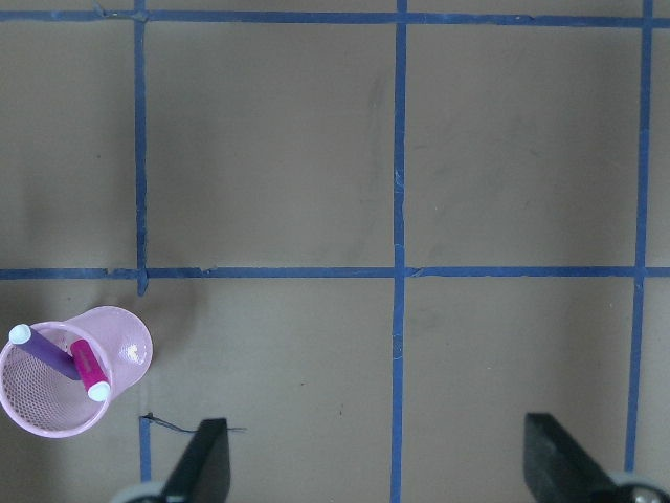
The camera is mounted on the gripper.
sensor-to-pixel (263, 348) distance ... 18.6 inches.
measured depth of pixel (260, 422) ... 18.8 inches.
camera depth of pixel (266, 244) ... 18.4 inches.
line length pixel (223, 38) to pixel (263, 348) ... 11.6 inches.
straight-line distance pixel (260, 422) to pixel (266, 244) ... 6.9 inches.
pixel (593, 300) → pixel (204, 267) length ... 15.0 inches.
